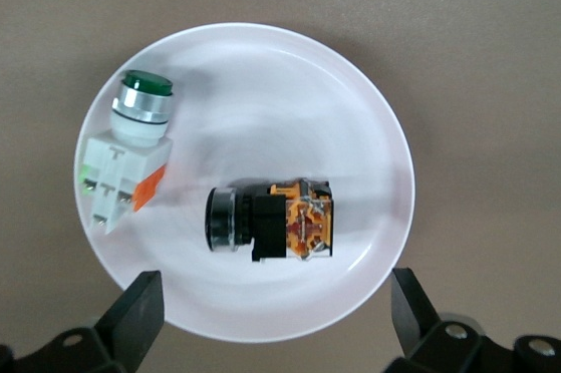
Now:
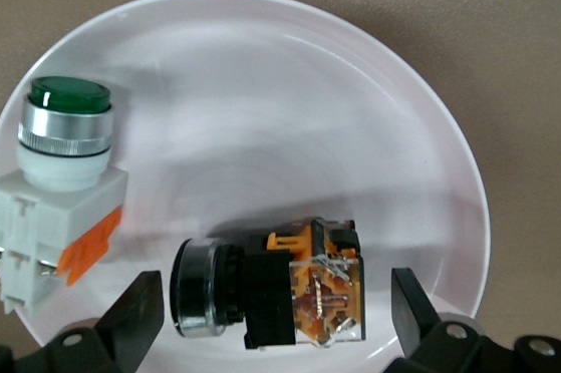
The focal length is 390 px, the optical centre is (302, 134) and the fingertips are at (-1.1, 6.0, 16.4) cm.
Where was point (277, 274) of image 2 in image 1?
[278, 207]
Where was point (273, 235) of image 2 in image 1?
[274, 186]
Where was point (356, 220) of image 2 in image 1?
[330, 181]
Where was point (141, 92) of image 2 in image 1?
[189, 85]
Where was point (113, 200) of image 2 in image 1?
[164, 158]
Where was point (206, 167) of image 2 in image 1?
[229, 140]
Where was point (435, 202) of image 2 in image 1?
[382, 170]
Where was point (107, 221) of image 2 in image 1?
[158, 172]
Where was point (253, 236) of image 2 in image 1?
[259, 187]
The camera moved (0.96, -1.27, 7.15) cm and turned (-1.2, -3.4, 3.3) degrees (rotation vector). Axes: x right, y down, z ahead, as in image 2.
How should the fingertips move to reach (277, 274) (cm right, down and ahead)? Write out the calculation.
Same point in image 1: (278, 207)
Lens distortion: small
Without the rotation = (278, 207) rotated by (1.2, 3.4, -3.3) degrees = (305, 199)
Parallax in y = 199 - 274 = -75 px
Pixels from centre = 199 - 134 = 65 px
Depth = (focal length * move down - pixels from centre * move ahead) / parallax = (390 * (-1.27) - 65 * 7.15) / (-75) = (-495.3 - 464.75) / (-75) = -960.05 / (-75) = 12.8 cm
Right of the camera = (x - centre x) * depth / focal length = (277 - 302) * 12.8 / 390 = -0.8 cm
Down from the camera = (y - centre y) * depth / focal length = (274 - 134) * 12.8 / 390 = 4.6 cm
From the fingertips = (right, down, depth) - fingertips = (-0.8, 4.6, 12.8) - (-1.1, 6.0, 16.4) = (0.3, -1.4, -3.6) cm
Would the fingertips close on that exact spot? maybe
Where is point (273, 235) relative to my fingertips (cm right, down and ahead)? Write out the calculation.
Same point in image 1: (274, 186)
Lens distortion: small
Without the rotation = (274, 186) rotated by (1.2, 3.4, -3.3) degrees = (300, 178)
Parallax in y = 178 - 235 = -57 px
Pixels from centre = 178 - 134 = 44 px
Depth = (focal length * move down - pixels from centre * move ahead) / parallax = (390 * (-1.27) - 44 * 7.15) / (-57) = (-495.3 - 314.6) / (-57) = -809.9 / (-57) = 14.2 cm
Right of the camera = (x - centre x) * depth / focal length = (273 - 302) * 14.2 / 390 = -1.1 cm
Down from the camera = (y - centre y) * depth / focal length = (235 - 134) * 14.2 / 390 = 3.7 cm
From the fingertips = (right, down, depth) - fingertips = (-1.1, 3.7, 14.2) - (-1.1, 6.0, 16.4) = (0.0, -2.3, -2.2) cm
Would the fingertips close on that exact spot? no
